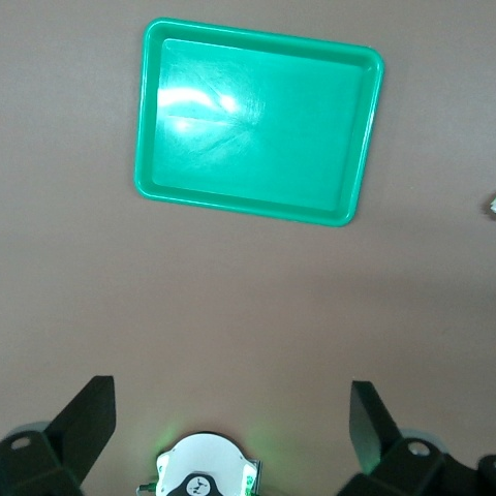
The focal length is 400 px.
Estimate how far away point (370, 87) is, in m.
0.564
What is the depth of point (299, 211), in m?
0.619
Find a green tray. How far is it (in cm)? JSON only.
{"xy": [256, 119], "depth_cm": 59.8}
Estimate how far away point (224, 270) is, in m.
0.659
